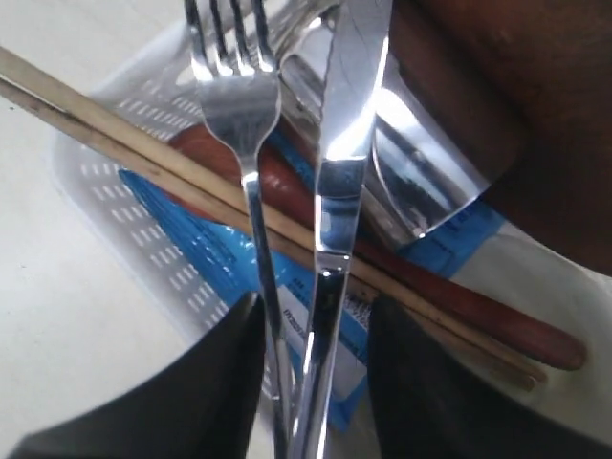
In terms of distance from the camera, does the chopsticks seen at [144, 154] exceed the blue packet seen at [202, 240]? Return a boolean.

false

How far apart, point to point, are the steel cup seen at [421, 163] and the chopsticks seen at [144, 154]? Tell me briefly.

Roughly 87 mm.

Compute the depth of the knife seen at [349, 143] in camera coordinates. Tell me briefly.

The knife seen at [349, 143] sits about 118 mm away.

Tell me the distance from the viewpoint to the spot at pixel [161, 339]. Tell me briefly.

I'd estimate 241 mm.

Which sits in front relative to the camera, the spot at pixel [260, 89] or the spot at pixel [526, 338]? Tell me briefly.

The spot at pixel [260, 89] is closer to the camera.

Guess how far the steel cup seen at [421, 163] is from the lens. Tell me briefly.

It's 148 mm away.

By how much does the camera's distance to the spot at pixel [42, 95] exceed its distance to the spot at pixel [123, 427]? Tell me briefly.

Something like 76 mm.

From the camera, how far is the spot at pixel [424, 57]? Tell me briefly.

151 mm, roughly.

